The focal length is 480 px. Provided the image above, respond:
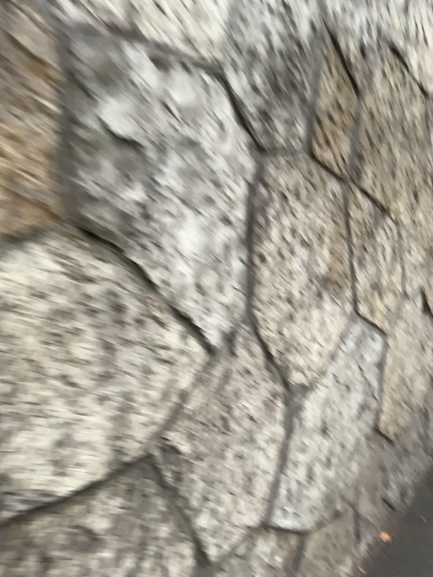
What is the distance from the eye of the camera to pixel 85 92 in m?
0.65

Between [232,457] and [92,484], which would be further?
[232,457]

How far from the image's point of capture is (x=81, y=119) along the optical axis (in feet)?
2.14

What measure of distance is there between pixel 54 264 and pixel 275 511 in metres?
0.90

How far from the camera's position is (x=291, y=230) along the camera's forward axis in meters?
1.09

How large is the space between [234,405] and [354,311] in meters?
0.56

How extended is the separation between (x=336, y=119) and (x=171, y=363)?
30.0 inches

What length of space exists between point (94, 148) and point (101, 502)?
0.55 metres

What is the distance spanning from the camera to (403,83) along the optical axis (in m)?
1.52

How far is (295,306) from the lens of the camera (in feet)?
3.74

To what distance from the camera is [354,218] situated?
133 centimetres

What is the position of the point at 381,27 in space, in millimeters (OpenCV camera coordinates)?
(462, -713, 1337)

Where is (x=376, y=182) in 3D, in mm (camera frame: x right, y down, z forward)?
(478, -295, 1420)

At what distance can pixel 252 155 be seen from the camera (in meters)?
0.96

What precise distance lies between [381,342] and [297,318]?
0.58 meters

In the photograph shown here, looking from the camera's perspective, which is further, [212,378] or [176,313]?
[212,378]

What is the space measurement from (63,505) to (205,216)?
1.71 feet

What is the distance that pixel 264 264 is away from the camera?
40.6 inches

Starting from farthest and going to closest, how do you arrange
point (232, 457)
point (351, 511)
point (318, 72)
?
point (351, 511)
point (318, 72)
point (232, 457)

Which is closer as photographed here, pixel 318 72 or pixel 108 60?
pixel 108 60

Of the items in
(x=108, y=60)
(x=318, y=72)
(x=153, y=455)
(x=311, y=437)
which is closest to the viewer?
(x=108, y=60)

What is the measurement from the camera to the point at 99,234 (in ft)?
2.27

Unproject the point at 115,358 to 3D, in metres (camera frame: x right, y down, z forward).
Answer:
(-0.16, 0.12, 0.75)
